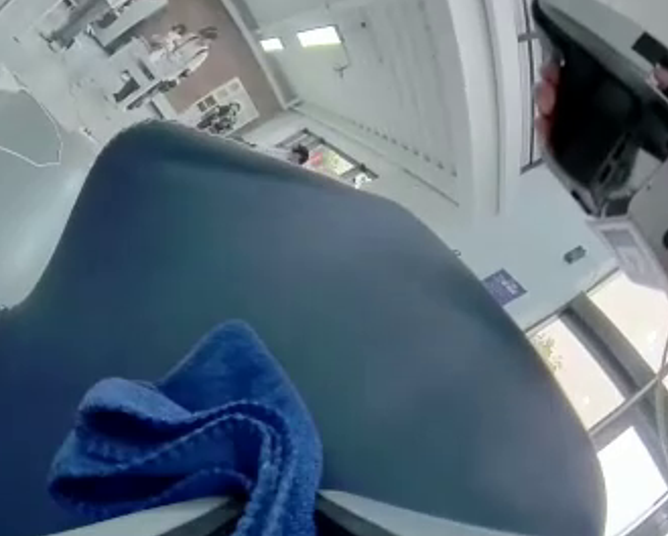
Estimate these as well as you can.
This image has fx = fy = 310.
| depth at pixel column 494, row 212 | 2.924 metres |
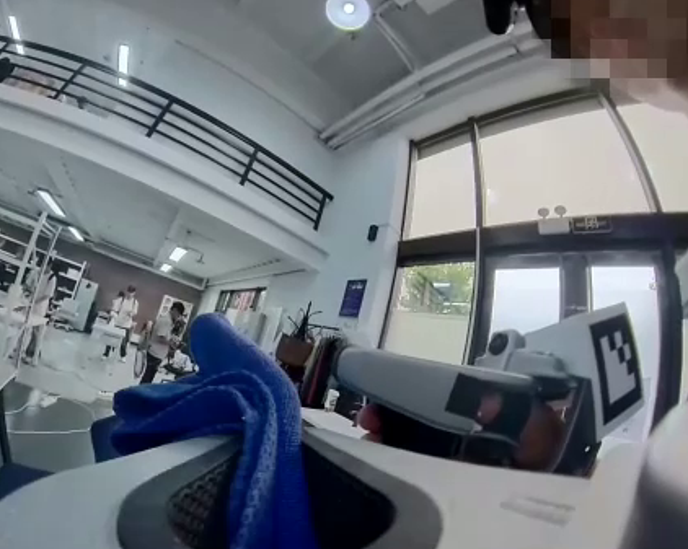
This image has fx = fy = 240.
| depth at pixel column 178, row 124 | 2.408 metres |
